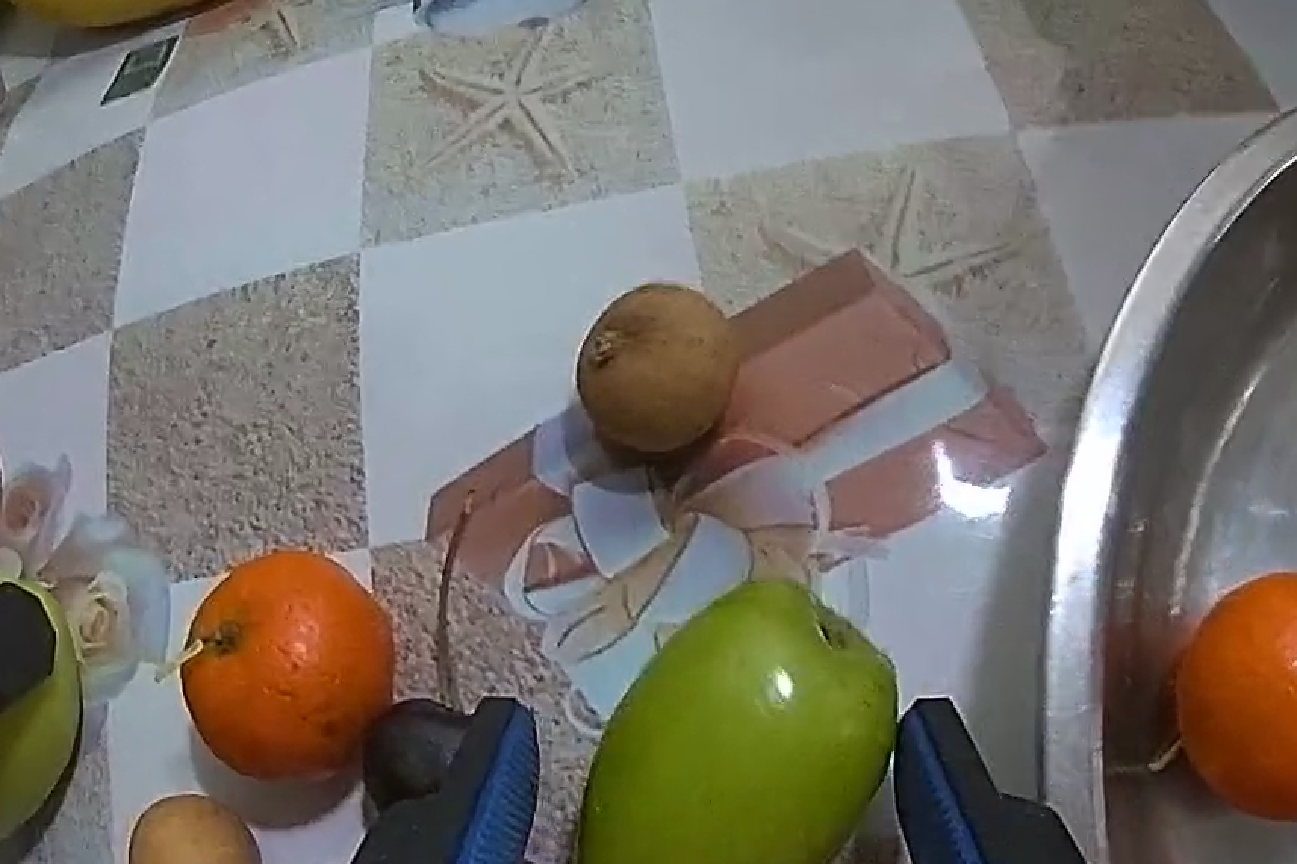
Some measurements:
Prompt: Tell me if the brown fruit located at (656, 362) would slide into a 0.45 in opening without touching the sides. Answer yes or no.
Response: no

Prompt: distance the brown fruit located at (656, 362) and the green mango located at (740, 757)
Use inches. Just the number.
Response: 2.4

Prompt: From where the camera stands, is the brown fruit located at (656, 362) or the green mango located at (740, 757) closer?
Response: green mango

